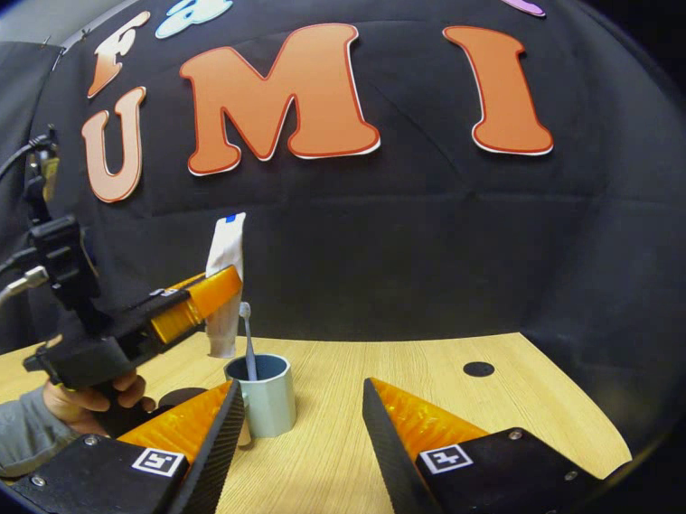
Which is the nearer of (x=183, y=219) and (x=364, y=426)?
(x=364, y=426)

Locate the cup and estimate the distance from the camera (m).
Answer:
(262, 393), 0.269 m

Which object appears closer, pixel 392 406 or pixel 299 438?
pixel 392 406

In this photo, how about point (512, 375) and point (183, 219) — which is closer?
point (512, 375)

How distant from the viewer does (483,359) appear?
18.00 inches

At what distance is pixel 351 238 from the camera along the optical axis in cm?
51.5

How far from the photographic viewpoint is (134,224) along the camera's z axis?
1.913ft

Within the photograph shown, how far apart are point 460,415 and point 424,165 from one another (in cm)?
42.7

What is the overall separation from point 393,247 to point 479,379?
29.6cm

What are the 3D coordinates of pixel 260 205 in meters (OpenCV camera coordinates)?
(-0.151, -0.110, 0.520)

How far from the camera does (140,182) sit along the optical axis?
1.772ft

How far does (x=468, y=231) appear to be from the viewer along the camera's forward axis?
47.5 cm

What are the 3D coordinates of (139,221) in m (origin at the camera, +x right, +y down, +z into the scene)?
(-0.488, -0.101, 0.577)

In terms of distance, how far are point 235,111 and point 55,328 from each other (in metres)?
0.949

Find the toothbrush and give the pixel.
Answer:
(248, 338)

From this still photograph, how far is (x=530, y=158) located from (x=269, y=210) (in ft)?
1.613

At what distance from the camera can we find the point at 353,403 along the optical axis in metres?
0.365

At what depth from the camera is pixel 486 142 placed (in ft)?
1.339

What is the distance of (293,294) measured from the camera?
574 millimetres
